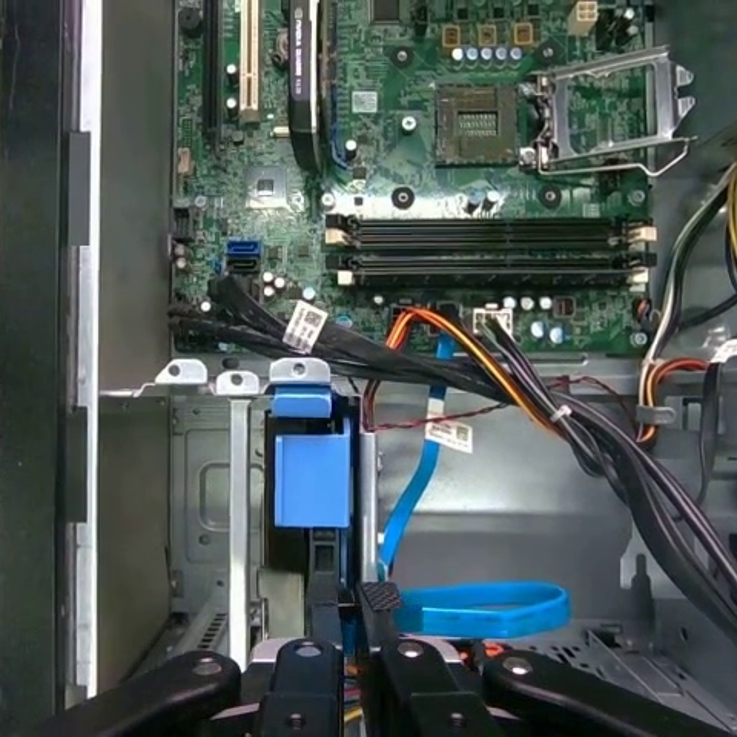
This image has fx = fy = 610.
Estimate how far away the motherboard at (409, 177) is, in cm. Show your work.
Real size ≈ 24.5 cm
Opposite edges: (174, 177), (647, 177)
Apparent size = 647 - 174 = 473 px
Depth = focal length · real size / apparent size = 610 · 24.5 / 473 = 31.6 cm
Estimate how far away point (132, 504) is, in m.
0.264
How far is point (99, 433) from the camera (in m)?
0.172
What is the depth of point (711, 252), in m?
0.314
